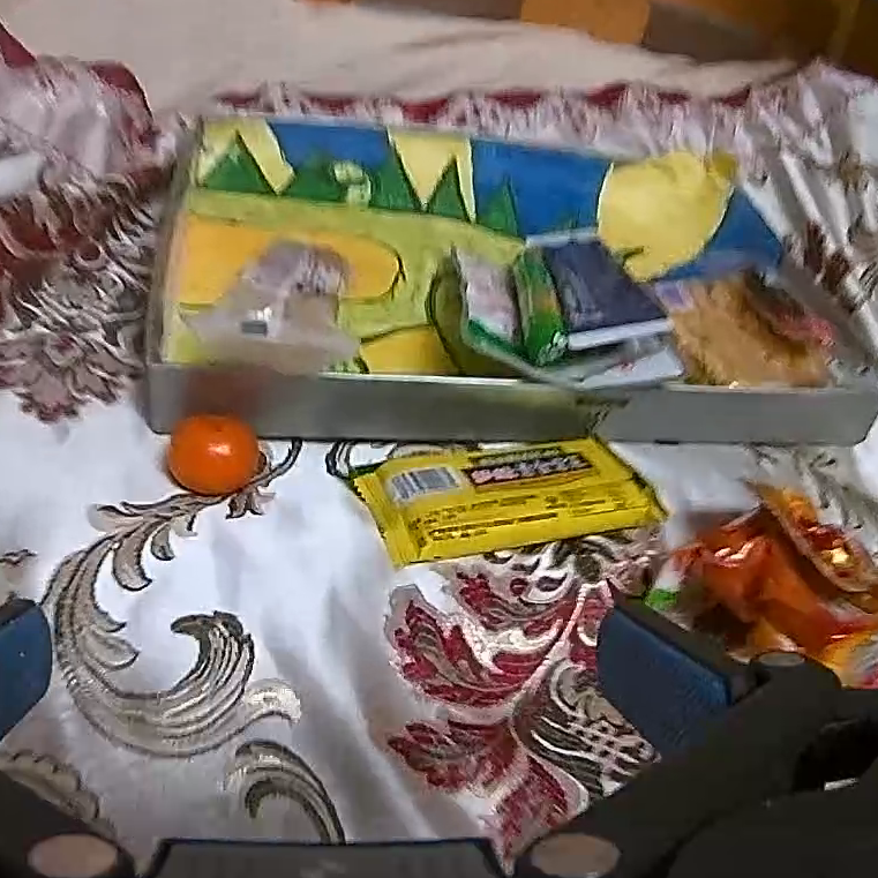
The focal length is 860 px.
Which side of the small orange near 212,456 is the yellow biscuit packet near 449,503 not on, right or left?
=> left
If this photo were flipped horizontally, left to right, would the small orange near 212,456 be on the left or right side of the yellow biscuit packet near 449,503?
=> right
